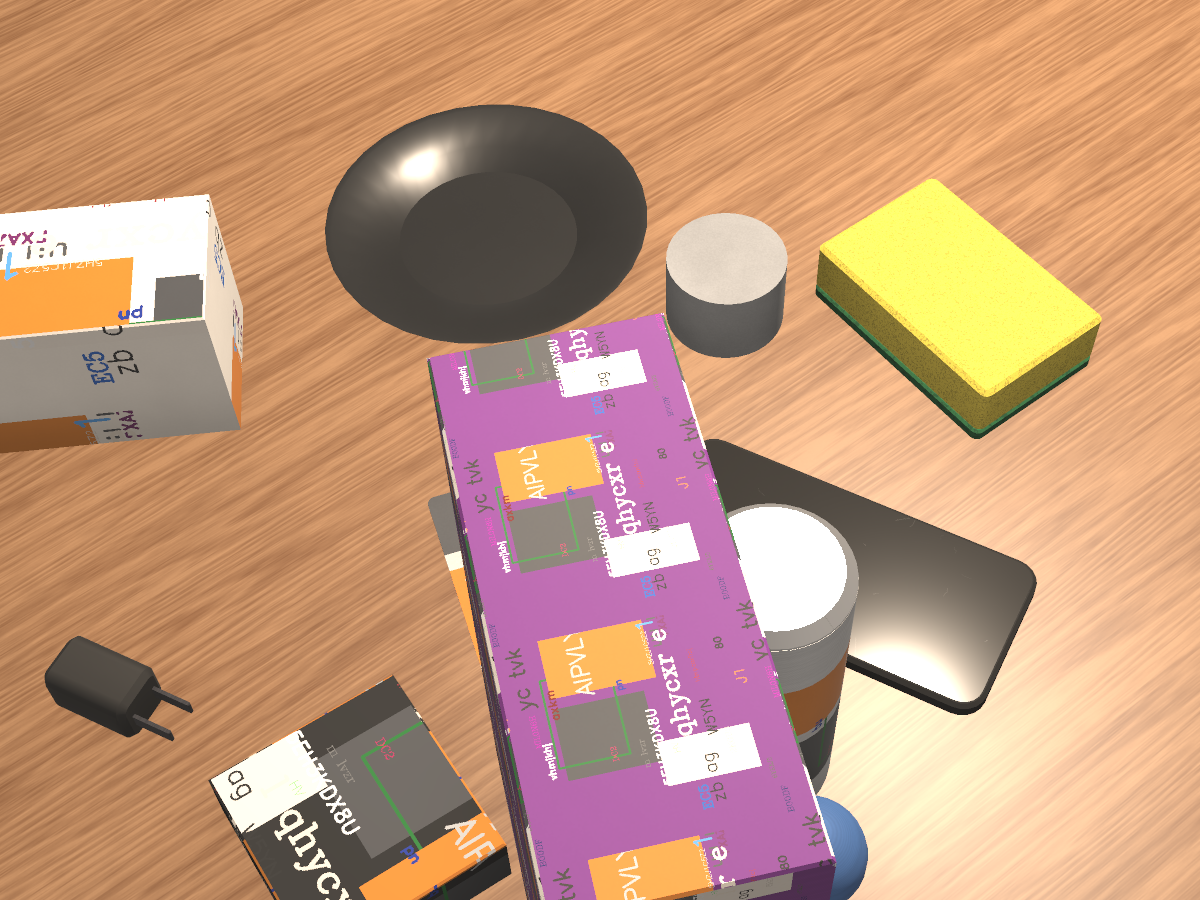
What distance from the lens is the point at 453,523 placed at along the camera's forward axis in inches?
28.73

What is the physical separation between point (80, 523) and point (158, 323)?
0.096 metres

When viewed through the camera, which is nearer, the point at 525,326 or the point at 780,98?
the point at 525,326

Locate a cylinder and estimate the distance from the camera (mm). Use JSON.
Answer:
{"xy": [725, 285], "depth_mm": 752}

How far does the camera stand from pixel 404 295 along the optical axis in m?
0.788

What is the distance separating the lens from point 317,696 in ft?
2.254

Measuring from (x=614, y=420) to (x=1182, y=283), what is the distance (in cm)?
41.8

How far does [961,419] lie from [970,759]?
151 mm

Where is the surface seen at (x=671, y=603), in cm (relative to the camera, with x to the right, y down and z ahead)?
(1.7, 3.7, 43.2)

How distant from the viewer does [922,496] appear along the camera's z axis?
0.731m

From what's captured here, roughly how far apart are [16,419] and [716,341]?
292 millimetres

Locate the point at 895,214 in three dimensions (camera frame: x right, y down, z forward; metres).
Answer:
(0.127, -0.101, 0.777)

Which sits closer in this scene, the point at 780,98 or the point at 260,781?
the point at 260,781

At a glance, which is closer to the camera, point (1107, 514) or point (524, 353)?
point (524, 353)

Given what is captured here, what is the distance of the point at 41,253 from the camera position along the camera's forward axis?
72.3cm

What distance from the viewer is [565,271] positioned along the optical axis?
0.800 meters

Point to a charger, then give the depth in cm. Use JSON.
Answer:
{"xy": [108, 688], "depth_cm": 66.5}

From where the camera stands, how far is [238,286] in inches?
31.80

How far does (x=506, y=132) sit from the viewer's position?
841 millimetres
